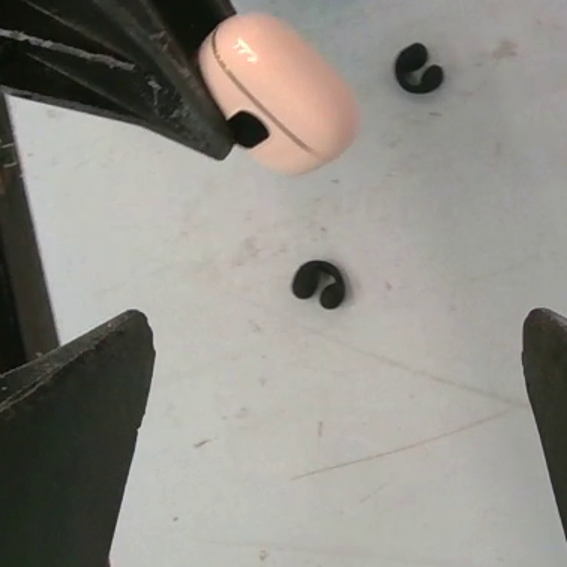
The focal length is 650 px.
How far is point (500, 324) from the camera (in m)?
0.312
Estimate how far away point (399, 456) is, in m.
0.302
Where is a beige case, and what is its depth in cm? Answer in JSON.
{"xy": [272, 78], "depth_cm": 18.7}
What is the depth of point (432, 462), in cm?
30.0
